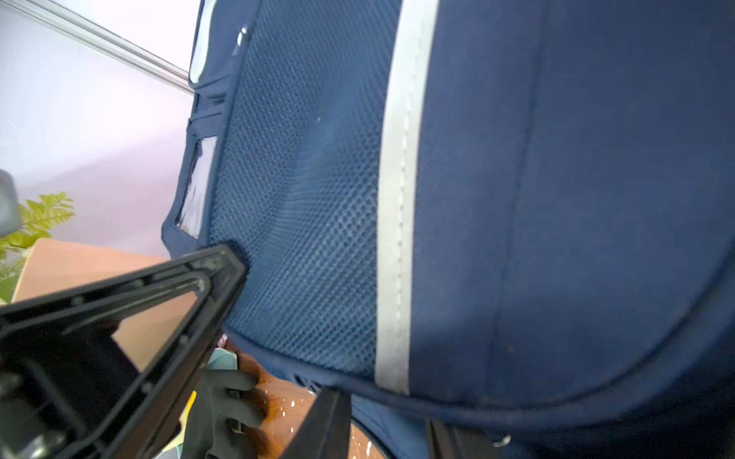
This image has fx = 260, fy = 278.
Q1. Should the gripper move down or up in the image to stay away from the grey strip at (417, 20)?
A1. down

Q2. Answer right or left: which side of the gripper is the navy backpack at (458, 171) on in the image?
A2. right

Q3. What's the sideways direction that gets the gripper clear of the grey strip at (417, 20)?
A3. left

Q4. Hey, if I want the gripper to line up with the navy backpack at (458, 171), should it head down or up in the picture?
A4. up

